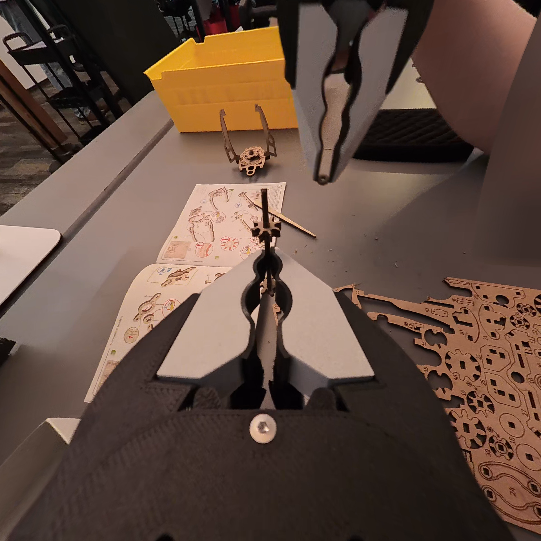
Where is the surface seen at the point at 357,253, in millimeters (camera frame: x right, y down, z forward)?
(96, -18, 248)

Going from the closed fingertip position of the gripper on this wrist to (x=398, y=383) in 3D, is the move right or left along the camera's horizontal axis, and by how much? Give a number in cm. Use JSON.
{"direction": "right", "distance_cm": 3.6}

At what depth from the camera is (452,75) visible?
9.13 inches

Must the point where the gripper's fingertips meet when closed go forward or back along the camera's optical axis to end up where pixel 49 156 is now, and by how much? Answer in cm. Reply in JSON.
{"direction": "forward", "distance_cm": 200.7}

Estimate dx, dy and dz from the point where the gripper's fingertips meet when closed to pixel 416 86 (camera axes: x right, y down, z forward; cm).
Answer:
(29.5, -35.8, 30.7)

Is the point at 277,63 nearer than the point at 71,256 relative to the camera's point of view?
No

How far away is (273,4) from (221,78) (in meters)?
0.730

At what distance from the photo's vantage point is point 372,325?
8.0 cm

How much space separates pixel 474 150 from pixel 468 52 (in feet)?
0.504

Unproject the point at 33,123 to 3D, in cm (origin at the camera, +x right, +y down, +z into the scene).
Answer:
(-206.3, -128.4, 197.9)

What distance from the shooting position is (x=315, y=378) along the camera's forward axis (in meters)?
0.065

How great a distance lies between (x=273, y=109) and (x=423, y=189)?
28.4 cm

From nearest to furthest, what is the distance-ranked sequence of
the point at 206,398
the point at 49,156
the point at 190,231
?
the point at 206,398 < the point at 190,231 < the point at 49,156

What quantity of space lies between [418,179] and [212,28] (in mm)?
4712

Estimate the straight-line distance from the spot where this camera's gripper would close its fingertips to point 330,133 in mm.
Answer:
348

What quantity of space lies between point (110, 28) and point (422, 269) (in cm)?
107.9

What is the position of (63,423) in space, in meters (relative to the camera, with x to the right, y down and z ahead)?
(-0.150, 0.111, 0.164)

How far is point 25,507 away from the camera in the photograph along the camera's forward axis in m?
0.159

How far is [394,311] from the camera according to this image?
207 mm

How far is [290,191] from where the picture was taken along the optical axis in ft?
1.060

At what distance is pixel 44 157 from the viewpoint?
2.163m

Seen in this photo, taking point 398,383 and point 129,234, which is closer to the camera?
point 398,383

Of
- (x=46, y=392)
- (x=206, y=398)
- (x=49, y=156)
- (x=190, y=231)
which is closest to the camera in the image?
(x=206, y=398)

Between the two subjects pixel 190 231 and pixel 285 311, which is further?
pixel 190 231

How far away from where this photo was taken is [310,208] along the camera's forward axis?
0.977ft

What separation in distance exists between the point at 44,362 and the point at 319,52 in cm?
34.8

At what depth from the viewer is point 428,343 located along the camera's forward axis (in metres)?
0.188
